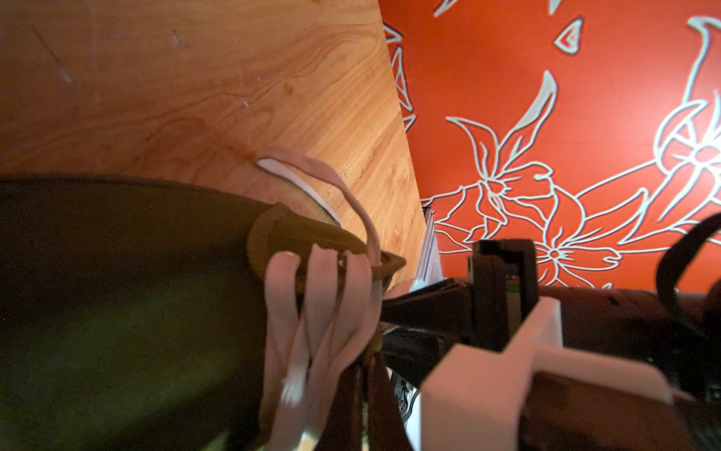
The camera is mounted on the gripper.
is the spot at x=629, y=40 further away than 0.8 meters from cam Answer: no
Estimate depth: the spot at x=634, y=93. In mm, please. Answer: about 386 millimeters
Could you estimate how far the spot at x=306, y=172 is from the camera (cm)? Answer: about 19.9 centimeters
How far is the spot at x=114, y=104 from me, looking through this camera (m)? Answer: about 0.107 meters
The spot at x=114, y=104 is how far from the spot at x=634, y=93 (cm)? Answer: about 60.6 centimeters
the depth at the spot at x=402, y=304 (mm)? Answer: about 160 millimeters
